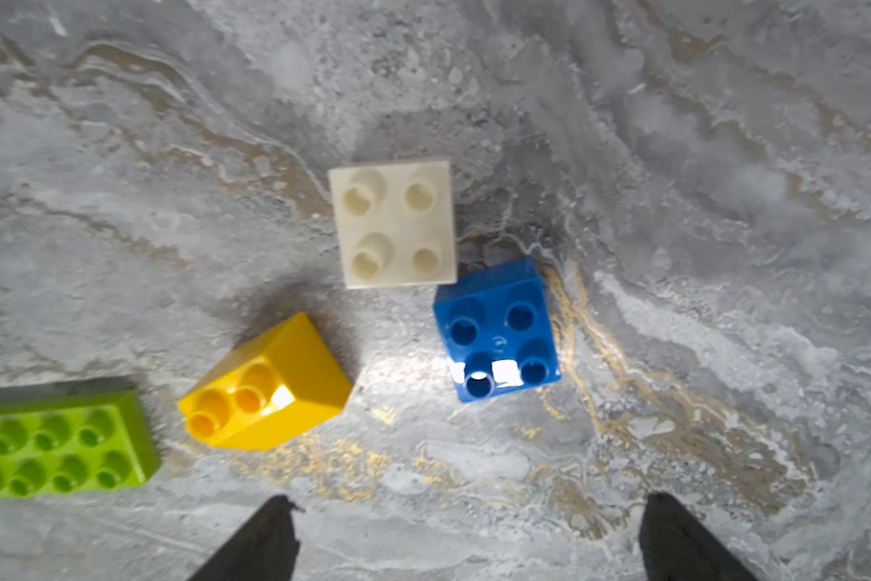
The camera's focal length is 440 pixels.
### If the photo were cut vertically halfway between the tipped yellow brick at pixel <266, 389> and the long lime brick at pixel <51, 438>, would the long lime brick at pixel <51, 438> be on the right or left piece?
left

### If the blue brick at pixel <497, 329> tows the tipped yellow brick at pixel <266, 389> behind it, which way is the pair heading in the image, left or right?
right

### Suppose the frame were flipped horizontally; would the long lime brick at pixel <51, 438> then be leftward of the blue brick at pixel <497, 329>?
no

